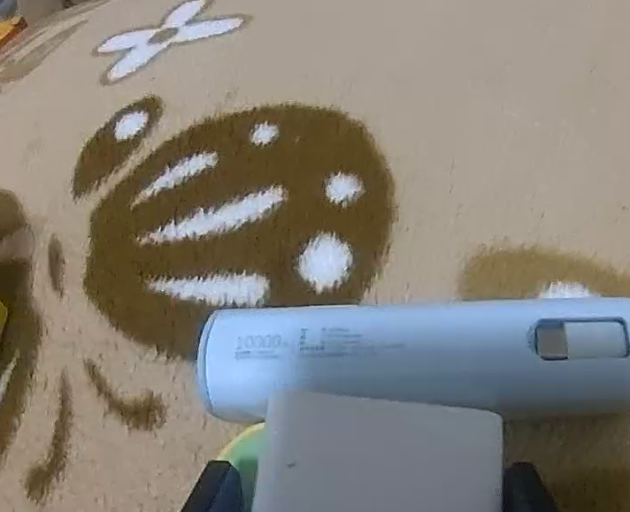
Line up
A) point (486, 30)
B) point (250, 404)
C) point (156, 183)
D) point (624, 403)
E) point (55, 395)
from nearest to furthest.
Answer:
point (624, 403) → point (250, 404) → point (55, 395) → point (156, 183) → point (486, 30)

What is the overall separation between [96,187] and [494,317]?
0.17 m

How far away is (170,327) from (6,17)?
3.646ft

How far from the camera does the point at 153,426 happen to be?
5.83 inches

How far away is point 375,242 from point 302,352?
0.178 feet

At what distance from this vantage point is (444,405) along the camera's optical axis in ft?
0.38

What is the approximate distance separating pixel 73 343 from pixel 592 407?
6.32 inches

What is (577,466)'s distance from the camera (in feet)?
0.38

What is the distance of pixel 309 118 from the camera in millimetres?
213

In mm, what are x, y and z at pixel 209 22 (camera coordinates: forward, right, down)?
(302, -65, -140)

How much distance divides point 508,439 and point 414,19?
212mm

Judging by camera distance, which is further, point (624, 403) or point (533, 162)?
point (533, 162)

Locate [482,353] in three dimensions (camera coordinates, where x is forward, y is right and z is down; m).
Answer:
(0.116, 0.037, 0.021)

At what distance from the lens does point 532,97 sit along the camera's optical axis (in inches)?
7.80

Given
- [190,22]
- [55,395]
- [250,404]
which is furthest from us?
[190,22]

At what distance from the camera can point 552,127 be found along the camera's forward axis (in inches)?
7.29

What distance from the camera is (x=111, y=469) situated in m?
0.14

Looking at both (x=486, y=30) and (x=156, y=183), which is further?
(x=486, y=30)

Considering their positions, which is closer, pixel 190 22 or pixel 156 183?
pixel 156 183

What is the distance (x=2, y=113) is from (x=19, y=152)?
0.08 m

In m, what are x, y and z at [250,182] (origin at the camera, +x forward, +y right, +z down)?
(0.196, -0.023, -0.027)

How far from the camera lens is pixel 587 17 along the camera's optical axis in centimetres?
23.6

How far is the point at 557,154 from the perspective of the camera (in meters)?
0.18
